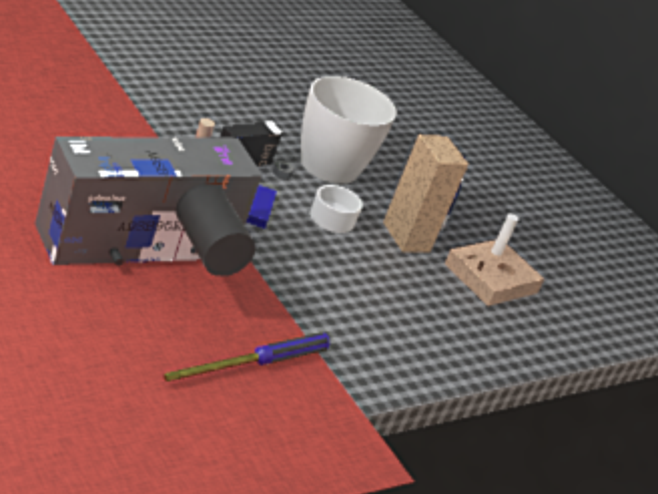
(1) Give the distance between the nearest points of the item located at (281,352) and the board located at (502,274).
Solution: approximately 7.1 inches
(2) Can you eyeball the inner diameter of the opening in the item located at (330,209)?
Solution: approximately 1.4 inches
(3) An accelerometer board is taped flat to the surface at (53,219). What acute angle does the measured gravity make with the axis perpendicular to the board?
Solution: approximately 89°
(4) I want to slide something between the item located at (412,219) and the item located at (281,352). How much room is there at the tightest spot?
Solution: approximately 6.6 inches
